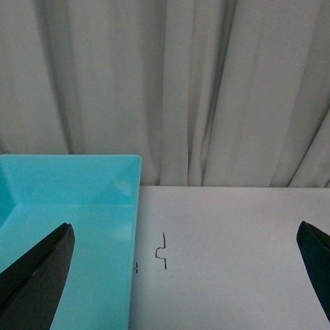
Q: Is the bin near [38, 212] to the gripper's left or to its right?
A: left
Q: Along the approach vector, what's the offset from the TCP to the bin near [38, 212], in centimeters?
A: approximately 30.5 cm
